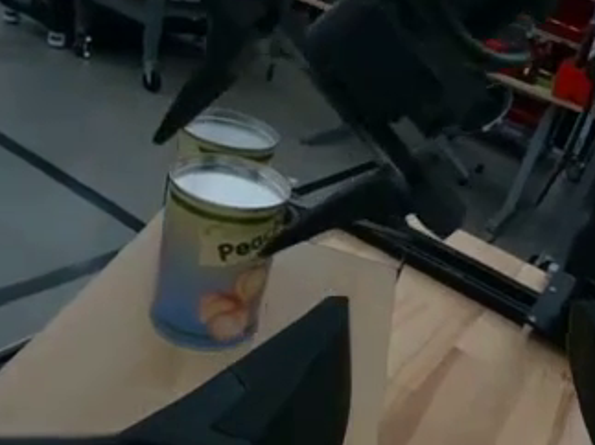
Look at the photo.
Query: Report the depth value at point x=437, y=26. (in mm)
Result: It's roughly 274 millimeters from the lens.
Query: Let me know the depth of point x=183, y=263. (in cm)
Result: Roughly 34.7 centimeters.
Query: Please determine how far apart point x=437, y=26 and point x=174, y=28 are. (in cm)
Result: Around 453.0 centimeters, point to point.
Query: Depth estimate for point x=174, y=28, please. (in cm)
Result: The camera is 451.7 centimeters from point x=174, y=28.
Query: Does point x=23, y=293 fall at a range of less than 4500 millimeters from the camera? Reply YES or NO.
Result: YES.
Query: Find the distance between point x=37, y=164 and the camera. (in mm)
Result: Around 2798 millimeters.
